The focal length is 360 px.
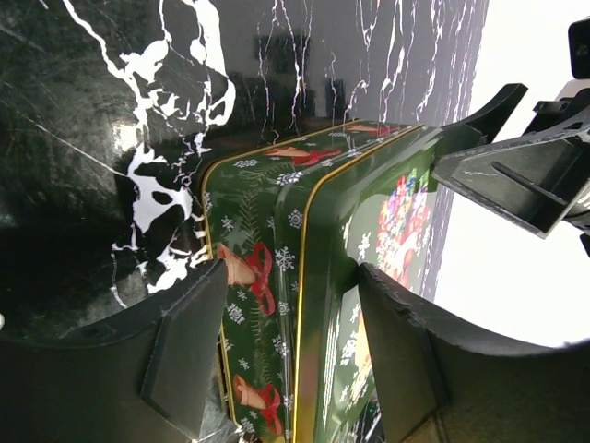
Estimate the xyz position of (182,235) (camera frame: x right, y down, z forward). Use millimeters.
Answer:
(-49, 5, 156)

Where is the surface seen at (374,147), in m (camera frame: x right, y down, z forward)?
(0.041, -0.040, 0.186)

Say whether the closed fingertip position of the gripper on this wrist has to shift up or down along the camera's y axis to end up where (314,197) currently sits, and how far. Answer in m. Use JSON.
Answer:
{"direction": "up", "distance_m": 0.029}

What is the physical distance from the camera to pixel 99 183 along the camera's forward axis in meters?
0.121

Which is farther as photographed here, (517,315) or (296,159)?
(517,315)

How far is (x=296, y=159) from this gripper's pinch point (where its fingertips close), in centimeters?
5.1

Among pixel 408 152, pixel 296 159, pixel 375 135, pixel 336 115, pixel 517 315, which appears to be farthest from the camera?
pixel 517 315

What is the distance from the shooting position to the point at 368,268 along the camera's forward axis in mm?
137

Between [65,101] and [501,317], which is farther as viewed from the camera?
[501,317]

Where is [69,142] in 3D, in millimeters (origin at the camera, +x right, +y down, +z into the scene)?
(-70, -25, 110)

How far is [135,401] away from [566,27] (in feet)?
2.382

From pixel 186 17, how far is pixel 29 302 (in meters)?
0.113

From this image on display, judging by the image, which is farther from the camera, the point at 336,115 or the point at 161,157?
the point at 336,115

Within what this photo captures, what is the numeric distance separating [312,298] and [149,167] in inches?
3.10

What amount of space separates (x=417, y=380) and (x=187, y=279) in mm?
76

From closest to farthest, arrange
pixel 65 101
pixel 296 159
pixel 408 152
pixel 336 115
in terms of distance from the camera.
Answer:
pixel 65 101
pixel 296 159
pixel 408 152
pixel 336 115

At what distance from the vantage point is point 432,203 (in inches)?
10.01

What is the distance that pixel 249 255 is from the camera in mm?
147

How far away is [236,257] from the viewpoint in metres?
0.153

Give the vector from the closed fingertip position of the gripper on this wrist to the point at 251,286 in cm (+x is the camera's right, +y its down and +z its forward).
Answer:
(-1.7, 0.7, 0.5)

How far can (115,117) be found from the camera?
12.0 centimetres

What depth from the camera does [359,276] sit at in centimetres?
14.3

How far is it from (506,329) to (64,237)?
0.834m

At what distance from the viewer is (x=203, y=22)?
14.0 cm

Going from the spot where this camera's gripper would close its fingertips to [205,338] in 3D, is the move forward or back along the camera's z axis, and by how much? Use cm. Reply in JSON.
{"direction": "back", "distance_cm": 3.6}

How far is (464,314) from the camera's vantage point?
78.0 centimetres

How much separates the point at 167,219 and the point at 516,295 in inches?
29.67
